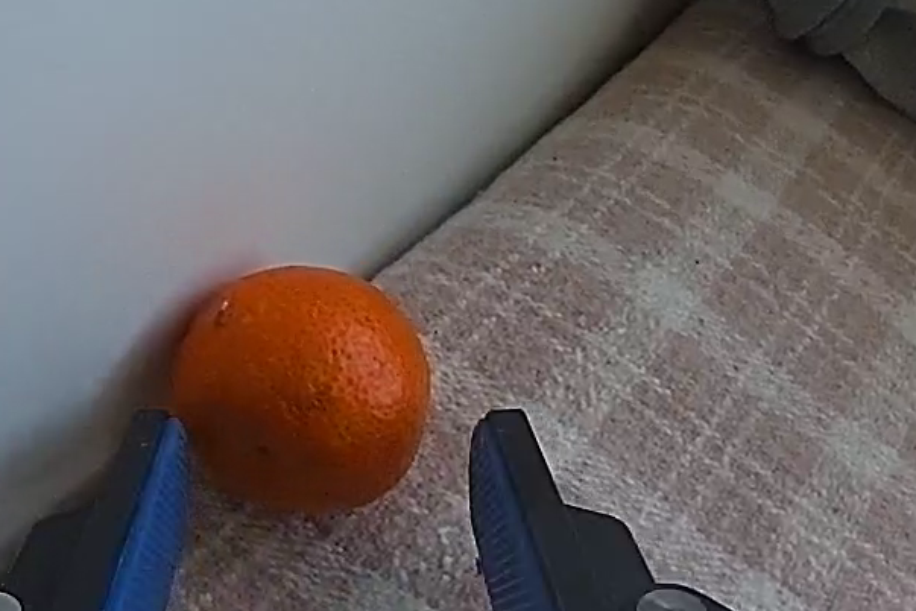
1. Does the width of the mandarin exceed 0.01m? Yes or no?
Yes.
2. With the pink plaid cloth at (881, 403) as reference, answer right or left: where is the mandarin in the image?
Left.
